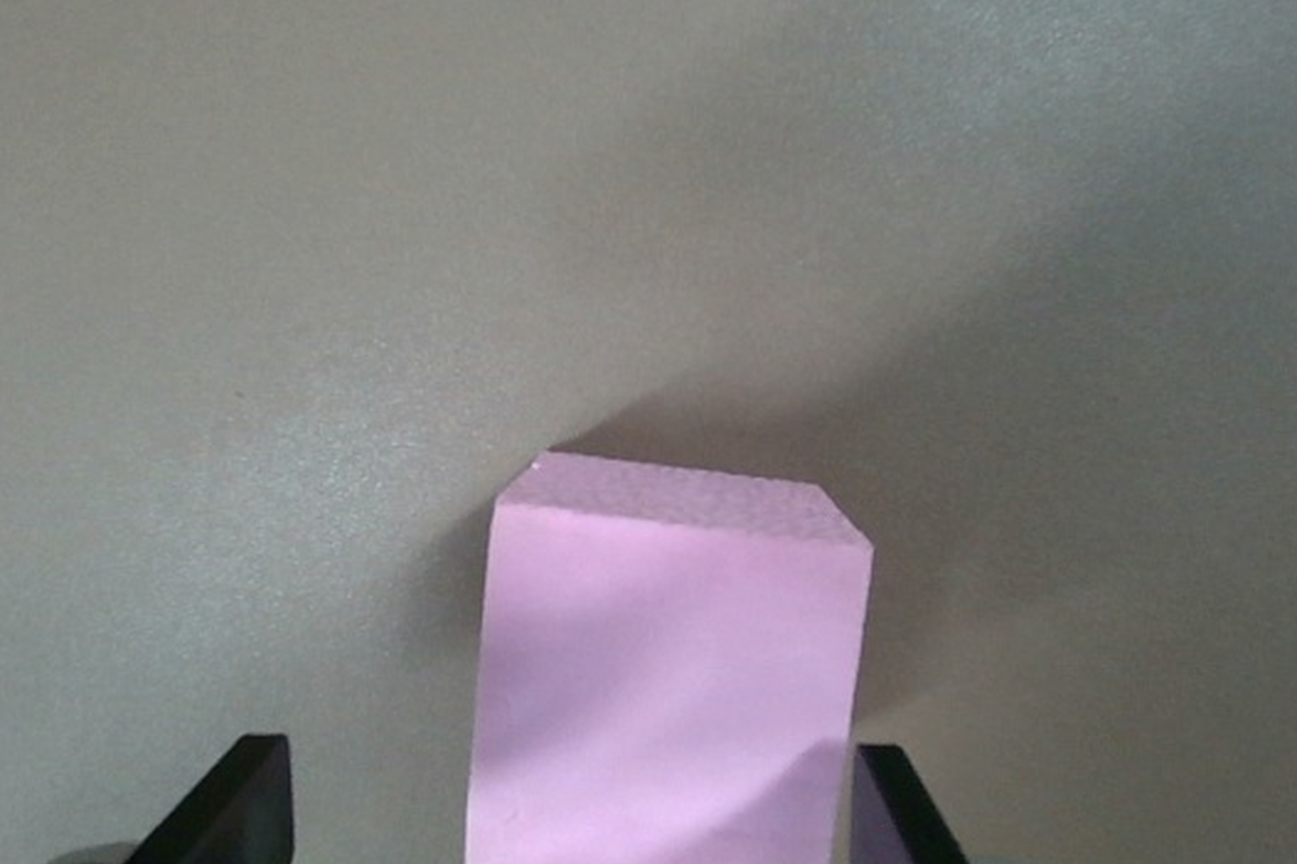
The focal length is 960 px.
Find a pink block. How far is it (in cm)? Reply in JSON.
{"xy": [678, 611], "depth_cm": 15.0}
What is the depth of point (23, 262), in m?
0.208
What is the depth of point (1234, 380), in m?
0.200
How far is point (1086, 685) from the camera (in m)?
0.209
